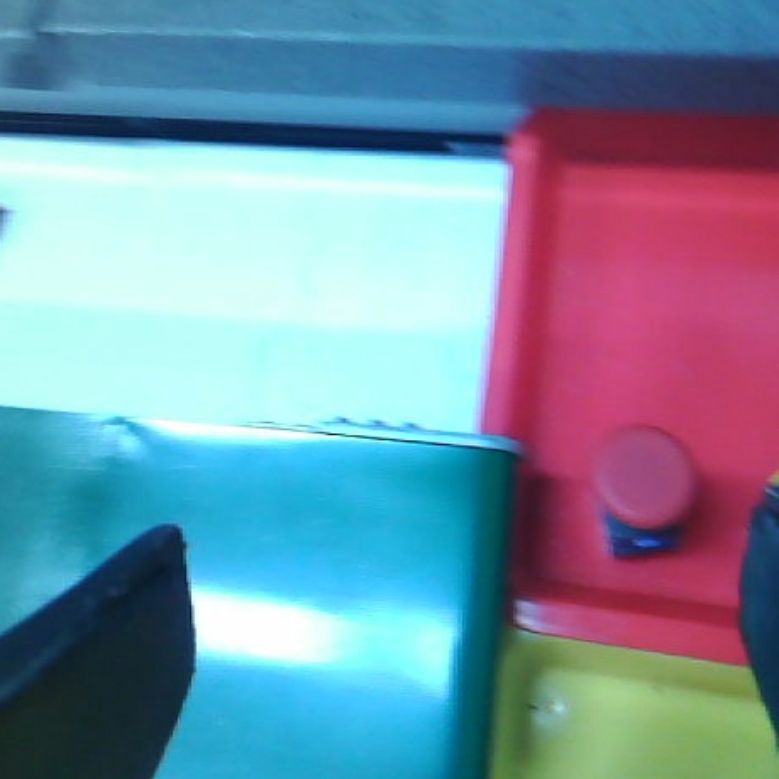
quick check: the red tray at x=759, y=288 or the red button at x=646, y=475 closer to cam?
the red button
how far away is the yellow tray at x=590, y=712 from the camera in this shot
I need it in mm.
344 mm
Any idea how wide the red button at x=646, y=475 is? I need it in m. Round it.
0.03 m
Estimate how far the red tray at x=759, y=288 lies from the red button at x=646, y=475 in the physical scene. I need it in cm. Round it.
15 cm
